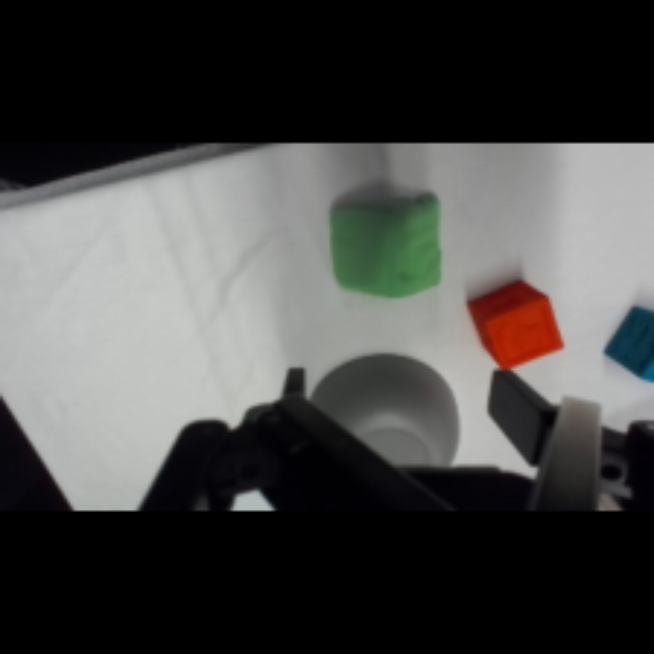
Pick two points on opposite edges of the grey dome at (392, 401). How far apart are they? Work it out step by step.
Actual span ≈ 14.2 cm
Edge pixels: (342, 362), (453, 448)
Span in pixels = √((453 − 342)² + (448 − 362)²) = 140 px
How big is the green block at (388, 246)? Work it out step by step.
Actual span ≈ 9.5 cm
Edge pixels: (334, 246), (439, 246)
Span in pixels = 439 − 334 = 105 px
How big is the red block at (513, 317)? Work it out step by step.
Actual span ≈ 7.4 cm
Edge pixels: (500, 286), (531, 359)
Span in pixels = √((531 − 500)² + (359 − 286)²) = 79 px
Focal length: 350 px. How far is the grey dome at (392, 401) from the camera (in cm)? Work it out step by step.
Depth = focal length × actual span ÷ span in pixels = 350 × 14.2 ÷ 140 = 35.5 cm
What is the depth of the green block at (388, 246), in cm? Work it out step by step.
Depth = focal length × actual span ÷ span in pixels = 350 × 9.5 ÷ 105 = 31.7 cm
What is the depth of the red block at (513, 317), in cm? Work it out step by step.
Depth = focal length × actual span ÷ span in pixels = 350 × 7.4 ÷ 79 = 32.8 cm
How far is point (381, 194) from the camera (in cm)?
32.2
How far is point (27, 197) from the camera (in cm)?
33.8
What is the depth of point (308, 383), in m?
0.39
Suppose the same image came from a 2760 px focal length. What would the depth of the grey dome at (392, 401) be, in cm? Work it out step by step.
Depth = focal length × actual span ÷ span in pixels = 2760 × 14.2 ÷ 140 = 279.9 cm
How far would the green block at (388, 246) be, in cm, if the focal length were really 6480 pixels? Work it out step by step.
Depth = focal length × actual span ÷ span in pixels = 6480 × 9.5 ÷ 105 = 586.3 cm
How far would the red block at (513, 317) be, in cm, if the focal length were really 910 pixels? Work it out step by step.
Depth = focal length × actual span ÷ span in pixels = 910 × 7.4 ÷ 79 = 85.2 cm
